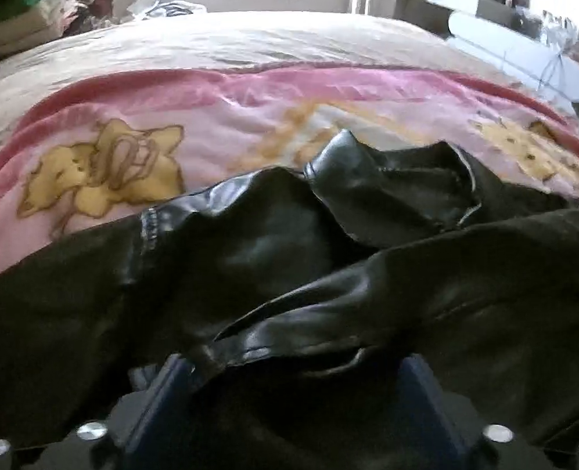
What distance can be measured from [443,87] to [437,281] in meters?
0.51

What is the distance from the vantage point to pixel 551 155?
1.376ft

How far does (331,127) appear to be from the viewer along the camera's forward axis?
0.41 metres

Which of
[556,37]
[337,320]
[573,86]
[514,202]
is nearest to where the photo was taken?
[337,320]

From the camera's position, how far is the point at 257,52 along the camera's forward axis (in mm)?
723

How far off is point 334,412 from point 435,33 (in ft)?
9.33

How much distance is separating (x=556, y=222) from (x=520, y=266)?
0.07 meters

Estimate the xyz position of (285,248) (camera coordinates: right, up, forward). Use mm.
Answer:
(-3, -9, 238)

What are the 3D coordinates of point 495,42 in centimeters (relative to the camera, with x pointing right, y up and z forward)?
(112.0, 110.1, 153.6)

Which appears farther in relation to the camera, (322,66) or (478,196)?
(322,66)

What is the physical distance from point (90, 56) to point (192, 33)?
0.31 m

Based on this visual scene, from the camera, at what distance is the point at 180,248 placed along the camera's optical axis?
20.8 cm

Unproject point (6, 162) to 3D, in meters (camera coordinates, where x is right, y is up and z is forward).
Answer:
(-0.376, 0.109, 0.362)

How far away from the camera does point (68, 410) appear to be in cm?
12.8

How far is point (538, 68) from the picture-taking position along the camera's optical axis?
1281 millimetres

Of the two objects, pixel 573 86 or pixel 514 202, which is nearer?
pixel 514 202

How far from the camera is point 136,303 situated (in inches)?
7.11

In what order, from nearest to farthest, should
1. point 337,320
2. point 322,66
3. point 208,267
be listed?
point 337,320 < point 208,267 < point 322,66

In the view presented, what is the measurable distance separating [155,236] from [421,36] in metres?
1.28

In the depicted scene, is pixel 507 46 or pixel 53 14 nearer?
pixel 53 14

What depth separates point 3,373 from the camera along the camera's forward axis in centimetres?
14.2

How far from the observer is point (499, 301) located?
7.88 inches

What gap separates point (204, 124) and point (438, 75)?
480 millimetres
